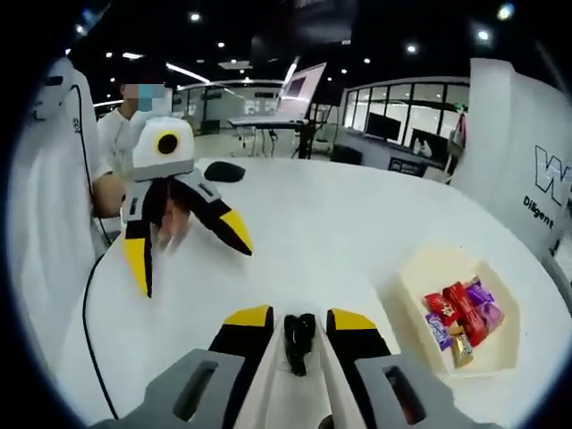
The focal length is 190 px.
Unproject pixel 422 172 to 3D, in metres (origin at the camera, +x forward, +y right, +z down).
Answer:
(1.898, 1.535, -0.635)

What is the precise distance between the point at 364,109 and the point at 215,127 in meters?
4.39

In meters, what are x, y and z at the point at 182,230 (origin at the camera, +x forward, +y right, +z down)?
(0.229, -0.159, 0.009)

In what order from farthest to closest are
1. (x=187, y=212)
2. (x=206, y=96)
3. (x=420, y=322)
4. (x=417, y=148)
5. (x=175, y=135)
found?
(x=206, y=96)
(x=417, y=148)
(x=187, y=212)
(x=175, y=135)
(x=420, y=322)

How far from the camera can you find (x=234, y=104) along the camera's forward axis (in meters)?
4.26

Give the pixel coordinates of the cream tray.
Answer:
(413,284)

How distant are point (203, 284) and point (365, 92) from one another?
6.36m

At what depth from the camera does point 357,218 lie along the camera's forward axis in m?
0.31

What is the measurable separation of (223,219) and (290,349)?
132 millimetres

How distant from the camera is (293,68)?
387.7 centimetres

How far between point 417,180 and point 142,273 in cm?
85.5

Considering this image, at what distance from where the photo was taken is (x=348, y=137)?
2761mm

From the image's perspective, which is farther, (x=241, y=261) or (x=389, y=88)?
(x=389, y=88)

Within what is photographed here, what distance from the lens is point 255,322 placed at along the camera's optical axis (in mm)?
81

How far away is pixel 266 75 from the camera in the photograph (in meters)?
3.96

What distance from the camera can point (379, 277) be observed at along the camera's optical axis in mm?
197

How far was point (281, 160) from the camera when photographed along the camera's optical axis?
57.9 centimetres

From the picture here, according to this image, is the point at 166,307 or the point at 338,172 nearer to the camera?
the point at 166,307
